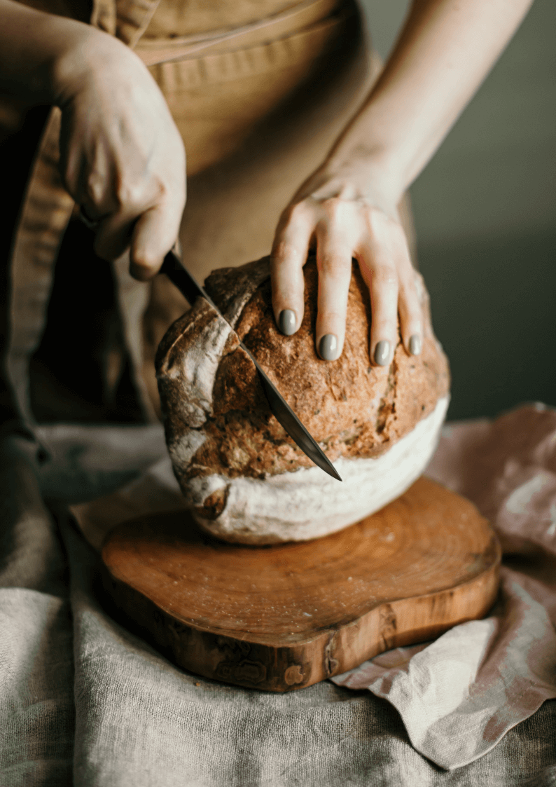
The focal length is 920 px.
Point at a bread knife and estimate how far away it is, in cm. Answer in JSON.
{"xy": [267, 382], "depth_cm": 64.7}
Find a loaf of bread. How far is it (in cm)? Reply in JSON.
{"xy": [319, 392], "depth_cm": 66.8}
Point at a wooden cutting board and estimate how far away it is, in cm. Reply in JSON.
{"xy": [304, 588], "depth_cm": 68.3}
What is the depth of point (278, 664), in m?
0.620
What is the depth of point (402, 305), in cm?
70.3
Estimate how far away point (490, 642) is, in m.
0.681
